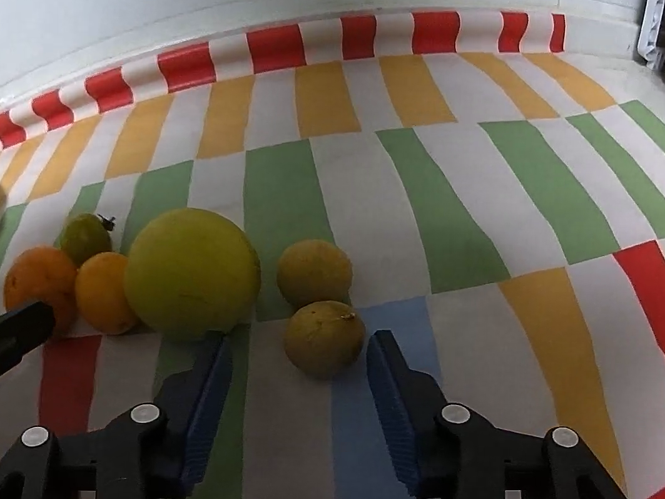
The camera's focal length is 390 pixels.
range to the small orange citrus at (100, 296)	0.138 metres
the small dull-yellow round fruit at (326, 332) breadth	0.025 metres
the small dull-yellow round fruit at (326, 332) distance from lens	0.121 metres
